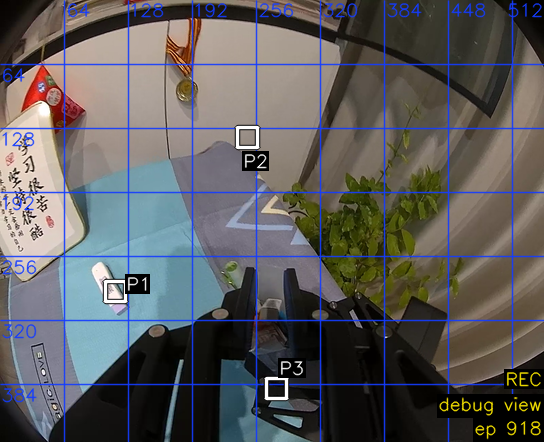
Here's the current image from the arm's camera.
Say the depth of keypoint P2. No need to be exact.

About 25in from the camera.

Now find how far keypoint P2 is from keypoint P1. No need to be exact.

About 23in.

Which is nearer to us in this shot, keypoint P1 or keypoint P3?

Keypoint P3 is nearer the lens.

